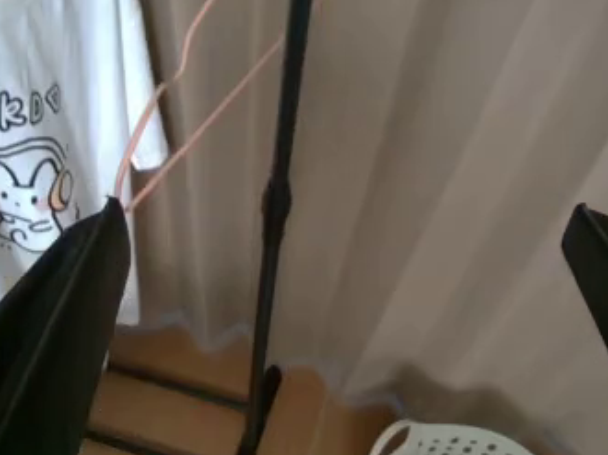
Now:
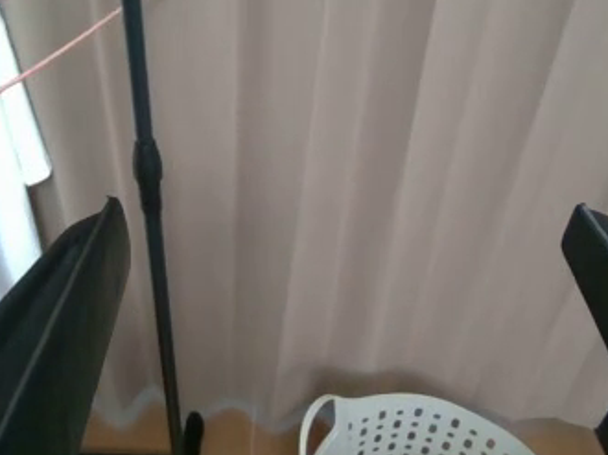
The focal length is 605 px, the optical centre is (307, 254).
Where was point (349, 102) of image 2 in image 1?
[510, 146]
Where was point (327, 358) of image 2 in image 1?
[416, 359]
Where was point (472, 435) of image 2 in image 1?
out of view
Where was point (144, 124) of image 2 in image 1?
[282, 167]
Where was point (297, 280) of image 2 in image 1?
[404, 292]
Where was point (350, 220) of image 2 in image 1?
[477, 251]
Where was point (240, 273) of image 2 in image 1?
[349, 264]
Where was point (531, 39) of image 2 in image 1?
out of view
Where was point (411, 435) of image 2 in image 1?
out of view
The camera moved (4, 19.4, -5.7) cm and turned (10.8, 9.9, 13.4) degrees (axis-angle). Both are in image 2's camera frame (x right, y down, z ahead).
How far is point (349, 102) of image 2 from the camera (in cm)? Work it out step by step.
Match in image 1: (510, 146)
Lens distortion: small
Corrected for the turn = (510, 146) rotated by (-10.8, -9.9, -13.4) degrees = (381, 233)
Parallax in y = 233 − 102 = 131 px
Pixels from centre = 233 − 254 = -21 px
Depth = (focal length × move down − pixels from centre × move ahead) ÷ parallax = (605 × 19.4 − (-21) × (-5.7)) ÷ 131 = (11737 − 119.7) ÷ 131 = 11617.3 ÷ 131 = 88.7 cm
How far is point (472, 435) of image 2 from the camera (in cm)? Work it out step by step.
Match in image 1: out of view, so can't triangulate
Estimated depth ≈ 109.7 cm
